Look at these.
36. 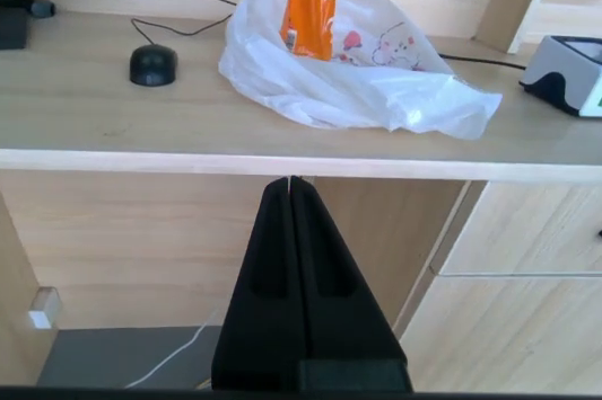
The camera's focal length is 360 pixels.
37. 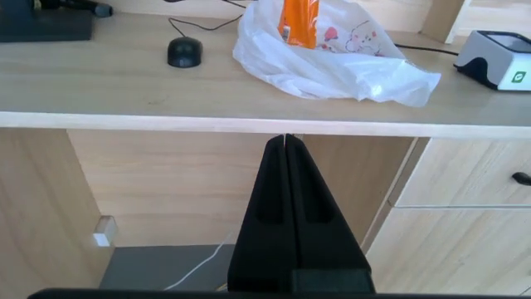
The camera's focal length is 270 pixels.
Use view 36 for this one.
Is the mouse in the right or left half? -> left
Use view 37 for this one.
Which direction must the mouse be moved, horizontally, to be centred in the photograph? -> right
